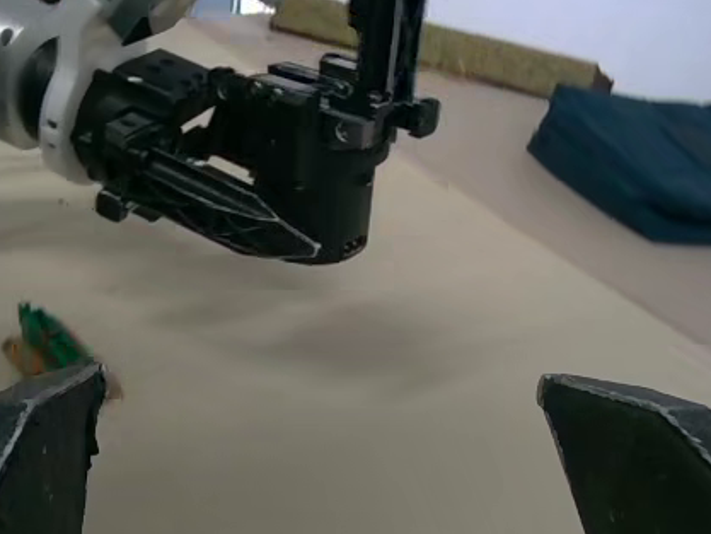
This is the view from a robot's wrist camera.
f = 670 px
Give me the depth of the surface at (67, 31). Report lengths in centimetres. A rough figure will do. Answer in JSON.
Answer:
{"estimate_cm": 26}
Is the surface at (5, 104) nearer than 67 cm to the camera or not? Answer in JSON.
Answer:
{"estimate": true}
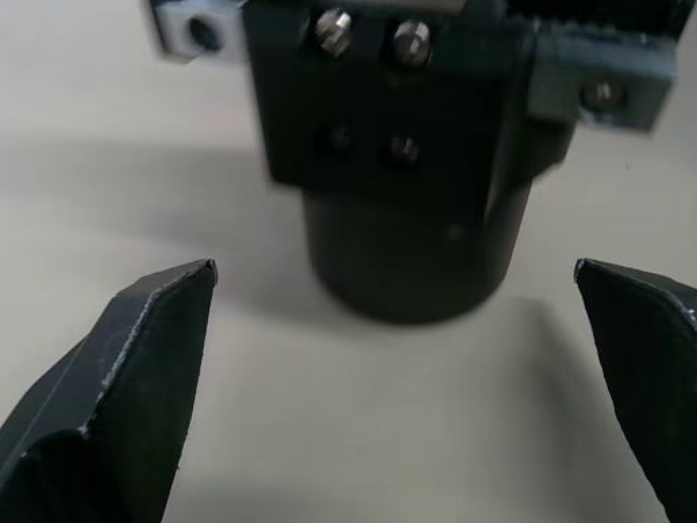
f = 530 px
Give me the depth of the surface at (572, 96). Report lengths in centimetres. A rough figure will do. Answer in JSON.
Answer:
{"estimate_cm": 6}
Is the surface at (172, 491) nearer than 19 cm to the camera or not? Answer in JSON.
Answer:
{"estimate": true}
